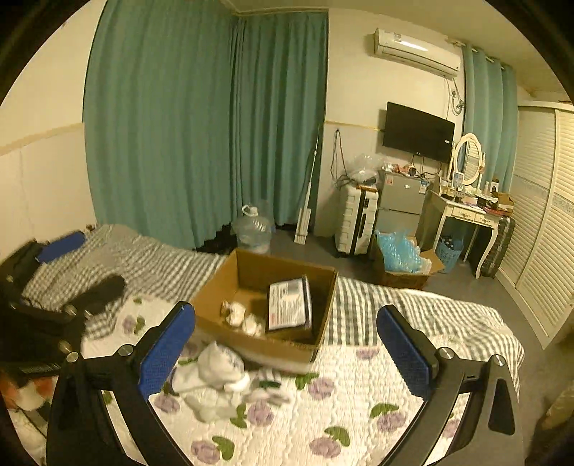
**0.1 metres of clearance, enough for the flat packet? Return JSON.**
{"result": true}

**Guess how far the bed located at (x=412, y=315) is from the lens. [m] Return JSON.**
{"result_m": 0.441}

